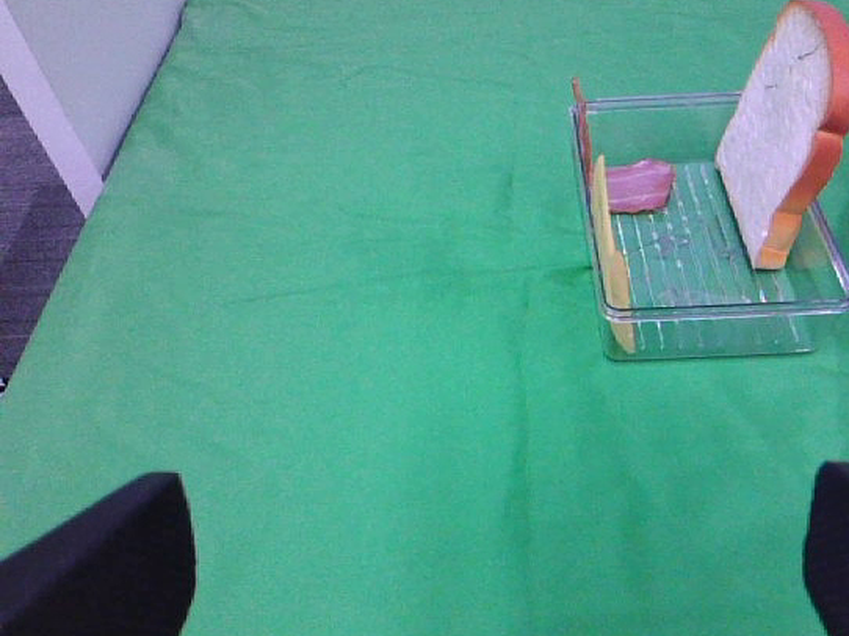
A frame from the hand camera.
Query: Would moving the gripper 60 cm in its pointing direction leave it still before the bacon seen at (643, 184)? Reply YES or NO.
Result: NO
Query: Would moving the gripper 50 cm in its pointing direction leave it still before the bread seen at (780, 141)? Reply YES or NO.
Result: NO
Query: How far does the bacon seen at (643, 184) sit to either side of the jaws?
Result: right 10.4 cm
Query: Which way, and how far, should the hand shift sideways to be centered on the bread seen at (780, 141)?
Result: right 16.7 cm
